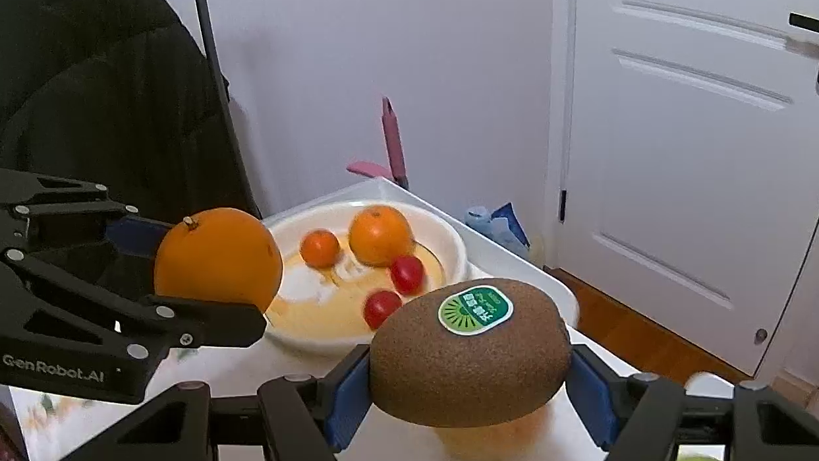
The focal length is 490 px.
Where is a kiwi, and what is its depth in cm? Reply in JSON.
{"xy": [433, 374], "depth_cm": 11.9}
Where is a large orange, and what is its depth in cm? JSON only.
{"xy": [221, 256], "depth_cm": 17.5}
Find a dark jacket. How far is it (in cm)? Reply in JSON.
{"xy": [85, 80], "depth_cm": 45.1}
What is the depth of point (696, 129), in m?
1.101
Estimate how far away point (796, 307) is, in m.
1.038
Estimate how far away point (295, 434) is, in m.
0.074
